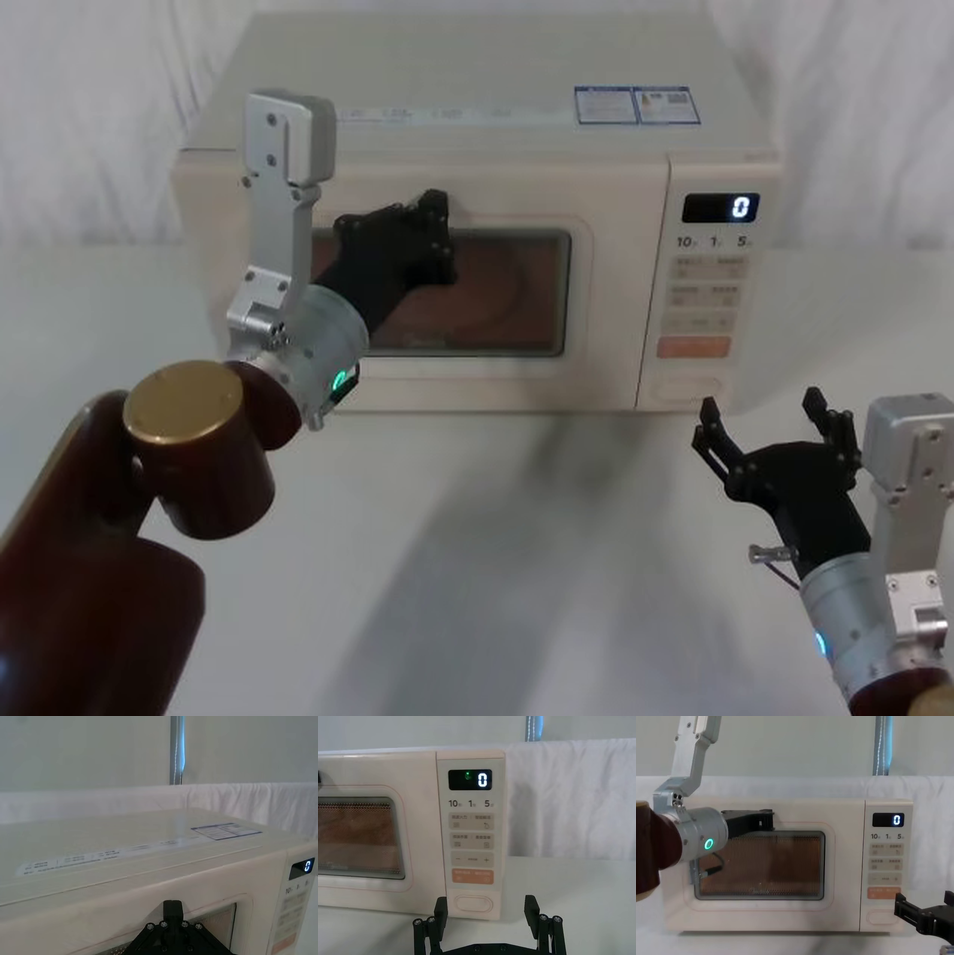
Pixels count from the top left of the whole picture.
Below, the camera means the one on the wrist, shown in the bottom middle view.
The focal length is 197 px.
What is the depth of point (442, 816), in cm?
25.5
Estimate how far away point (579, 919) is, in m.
0.318
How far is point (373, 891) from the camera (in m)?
0.313
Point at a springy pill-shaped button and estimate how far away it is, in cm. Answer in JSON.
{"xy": [473, 903], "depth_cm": 29.5}
